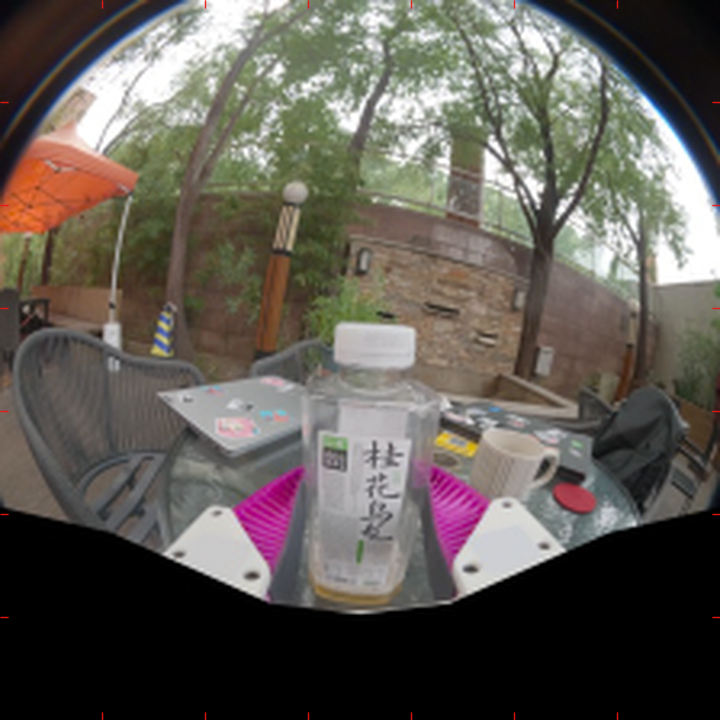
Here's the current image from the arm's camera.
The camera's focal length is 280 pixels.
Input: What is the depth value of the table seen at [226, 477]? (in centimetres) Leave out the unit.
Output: 29
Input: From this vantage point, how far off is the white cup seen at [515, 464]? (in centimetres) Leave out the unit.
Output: 24
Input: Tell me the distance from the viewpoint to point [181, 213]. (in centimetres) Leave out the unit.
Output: 222
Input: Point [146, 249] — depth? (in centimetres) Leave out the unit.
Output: 241
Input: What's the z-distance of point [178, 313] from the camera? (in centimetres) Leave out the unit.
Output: 256
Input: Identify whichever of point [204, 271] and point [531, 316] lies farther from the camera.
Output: point [531, 316]
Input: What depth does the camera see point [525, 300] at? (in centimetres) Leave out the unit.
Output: 350
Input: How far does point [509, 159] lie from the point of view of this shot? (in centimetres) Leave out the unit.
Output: 292
